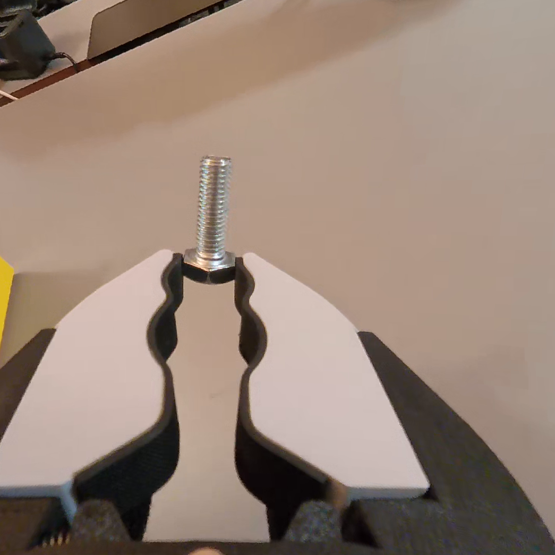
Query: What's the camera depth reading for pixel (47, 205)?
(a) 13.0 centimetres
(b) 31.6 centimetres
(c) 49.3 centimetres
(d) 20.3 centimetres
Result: b
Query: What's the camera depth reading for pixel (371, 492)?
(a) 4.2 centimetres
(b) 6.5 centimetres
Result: b
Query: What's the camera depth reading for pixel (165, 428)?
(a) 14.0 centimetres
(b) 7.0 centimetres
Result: b
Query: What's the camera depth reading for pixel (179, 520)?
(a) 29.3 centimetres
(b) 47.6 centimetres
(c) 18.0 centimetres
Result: c
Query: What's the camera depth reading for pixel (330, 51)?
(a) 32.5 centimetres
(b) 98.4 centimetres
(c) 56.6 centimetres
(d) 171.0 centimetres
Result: a
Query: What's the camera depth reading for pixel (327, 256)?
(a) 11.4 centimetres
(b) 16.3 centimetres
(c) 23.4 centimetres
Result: c
